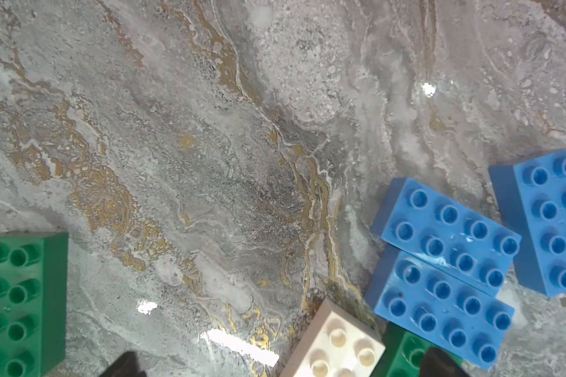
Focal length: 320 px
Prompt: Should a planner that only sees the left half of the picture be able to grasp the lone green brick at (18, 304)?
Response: yes

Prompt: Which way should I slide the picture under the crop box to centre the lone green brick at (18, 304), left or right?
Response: right

